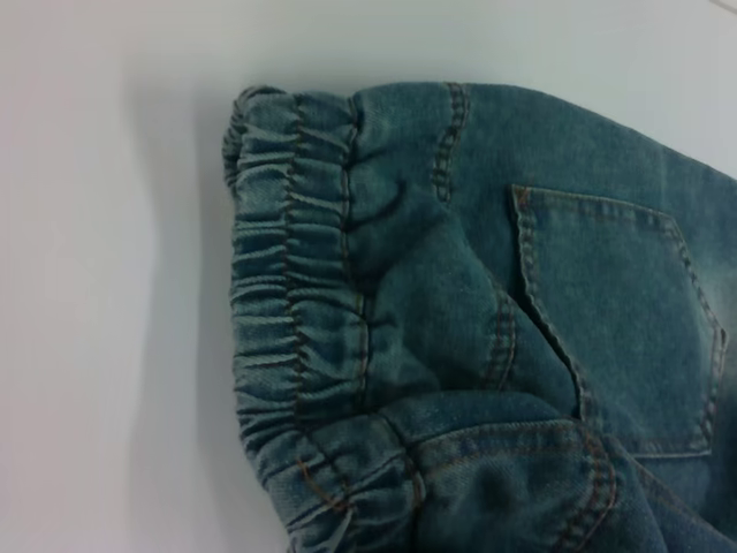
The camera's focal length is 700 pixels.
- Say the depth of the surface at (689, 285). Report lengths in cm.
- Estimated at 35.4 cm.
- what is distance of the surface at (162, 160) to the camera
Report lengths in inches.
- It's 9.0 in away.
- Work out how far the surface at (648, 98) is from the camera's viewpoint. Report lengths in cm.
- The camera is 38.0 cm from the surface at (648, 98).
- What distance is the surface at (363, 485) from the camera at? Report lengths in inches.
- Maybe 8.4 in.
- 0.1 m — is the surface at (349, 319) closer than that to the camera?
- No
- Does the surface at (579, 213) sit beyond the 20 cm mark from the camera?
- Yes
